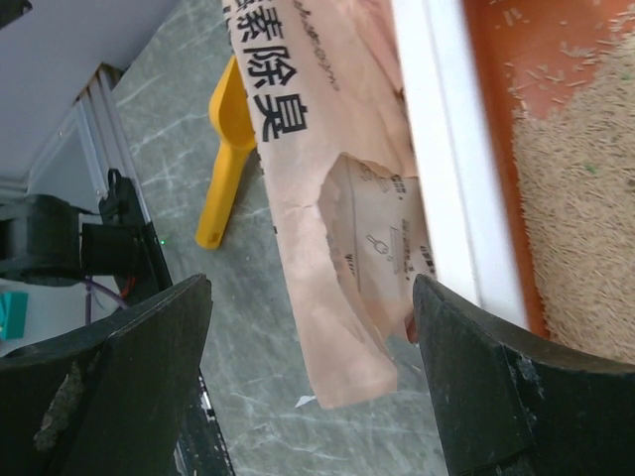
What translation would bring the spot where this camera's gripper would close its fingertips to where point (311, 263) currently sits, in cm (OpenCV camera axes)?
(-0.2, -0.5, 4.4)

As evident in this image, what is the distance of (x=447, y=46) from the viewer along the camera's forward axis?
0.446 feet

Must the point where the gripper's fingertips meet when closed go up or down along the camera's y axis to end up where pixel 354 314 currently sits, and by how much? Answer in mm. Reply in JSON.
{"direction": "down", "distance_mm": 20}

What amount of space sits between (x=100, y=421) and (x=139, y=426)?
1.8 cm

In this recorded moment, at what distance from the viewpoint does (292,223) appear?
0.190 m

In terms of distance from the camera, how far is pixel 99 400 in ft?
0.252

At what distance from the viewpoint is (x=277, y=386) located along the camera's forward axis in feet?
1.209

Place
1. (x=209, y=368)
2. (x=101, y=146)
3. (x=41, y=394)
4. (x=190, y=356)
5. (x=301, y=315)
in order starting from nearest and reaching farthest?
(x=41, y=394) < (x=190, y=356) < (x=301, y=315) < (x=209, y=368) < (x=101, y=146)

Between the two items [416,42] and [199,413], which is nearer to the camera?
[416,42]

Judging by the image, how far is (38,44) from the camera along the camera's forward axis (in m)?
0.517

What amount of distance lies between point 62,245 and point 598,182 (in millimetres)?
463

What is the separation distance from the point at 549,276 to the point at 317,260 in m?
0.167

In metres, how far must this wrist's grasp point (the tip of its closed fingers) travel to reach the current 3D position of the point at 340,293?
0.044

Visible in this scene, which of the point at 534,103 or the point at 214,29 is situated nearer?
the point at 534,103

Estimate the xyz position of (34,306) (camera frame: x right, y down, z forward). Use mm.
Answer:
(-479, 117, 635)

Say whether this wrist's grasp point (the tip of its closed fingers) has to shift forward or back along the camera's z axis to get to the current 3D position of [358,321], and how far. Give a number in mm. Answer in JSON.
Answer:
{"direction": "forward", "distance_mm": 38}

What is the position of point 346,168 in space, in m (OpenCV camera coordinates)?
(0.011, -0.035, 0.201)

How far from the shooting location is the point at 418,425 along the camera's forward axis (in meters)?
0.296

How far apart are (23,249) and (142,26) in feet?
1.192

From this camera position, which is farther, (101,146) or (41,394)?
(101,146)

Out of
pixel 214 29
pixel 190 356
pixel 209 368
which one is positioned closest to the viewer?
pixel 190 356

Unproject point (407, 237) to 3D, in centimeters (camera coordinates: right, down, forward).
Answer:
(4.5, 0.1, 21.4)

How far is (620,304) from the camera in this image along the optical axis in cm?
23.7

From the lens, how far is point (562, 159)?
0.854 feet

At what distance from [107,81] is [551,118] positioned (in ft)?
1.945

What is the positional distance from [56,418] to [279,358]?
12.47 inches

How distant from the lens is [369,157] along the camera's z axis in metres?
0.201
